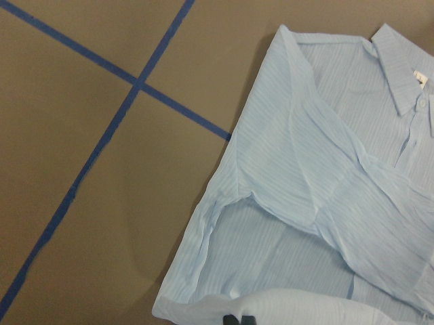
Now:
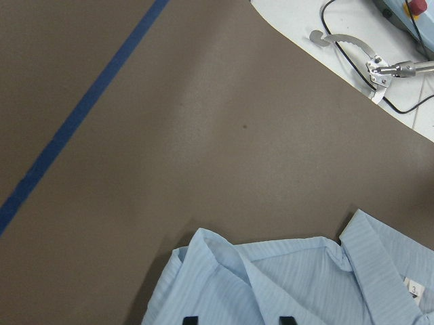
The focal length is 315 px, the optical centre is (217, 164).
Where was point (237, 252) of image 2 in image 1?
[308, 36]
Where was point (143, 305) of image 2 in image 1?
[259, 54]
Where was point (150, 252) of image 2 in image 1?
[261, 29]
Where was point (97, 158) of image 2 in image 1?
out of view
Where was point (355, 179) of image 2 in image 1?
[383, 6]
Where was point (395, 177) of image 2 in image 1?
[412, 8]
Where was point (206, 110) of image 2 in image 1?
out of view
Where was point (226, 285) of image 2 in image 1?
[302, 52]
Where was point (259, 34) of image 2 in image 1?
out of view
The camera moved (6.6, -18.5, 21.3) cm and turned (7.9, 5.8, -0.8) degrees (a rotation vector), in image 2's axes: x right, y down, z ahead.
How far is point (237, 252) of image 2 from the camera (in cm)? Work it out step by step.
Same point in image 1: (308, 36)
Lens distortion: small
With the camera's turn undone = (308, 36) rotated by (-7.9, -5.8, 0.8) degrees = (272, 87)
Parallax in y = 87 - 252 = -165 px
Pixels from centre = 87 - 164 = -77 px
Depth = (focal length · move down - pixels from centre · move ahead) / parallax = (315 · (-18.5) - (-77) · 21.3) / (-165) = (-5827.5 - (-1640.1)) / (-165) = -4187.4 / (-165) = 25.4 cm
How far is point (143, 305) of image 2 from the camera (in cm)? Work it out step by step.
Same point in image 1: (259, 54)
Lens distortion: small
With the camera's turn undone = (259, 54) rotated by (-7.9, -5.8, 0.8) degrees = (227, 102)
Parallax in y = 102 - 305 = -203 px
Pixels from centre = 102 - 164 = -62 px
Depth = (focal length · move down - pixels from centre · move ahead) / parallax = (315 · (-18.5) - (-62) · 21.3) / (-203) = (-5827.5 - (-1320.6)) / (-203) = -4506.9 / (-203) = 22.2 cm
